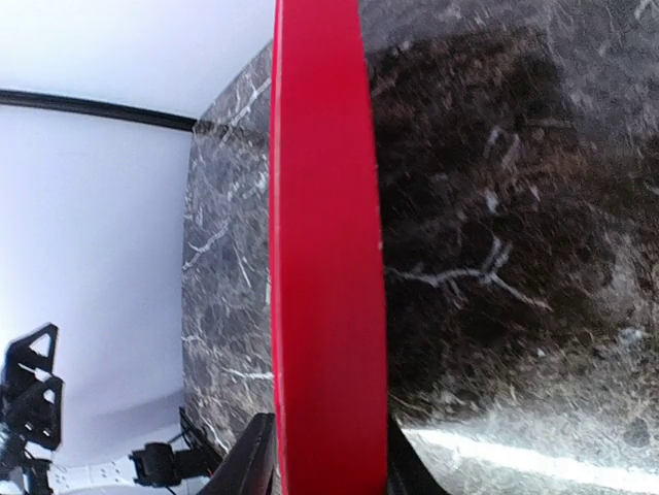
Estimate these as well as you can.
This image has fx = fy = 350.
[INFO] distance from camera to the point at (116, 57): 21.1 in
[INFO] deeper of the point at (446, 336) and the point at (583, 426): The point at (446, 336)
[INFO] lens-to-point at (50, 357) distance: 12.8 in
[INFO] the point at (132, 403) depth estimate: 27.8 in
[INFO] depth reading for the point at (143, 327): 29.5 in
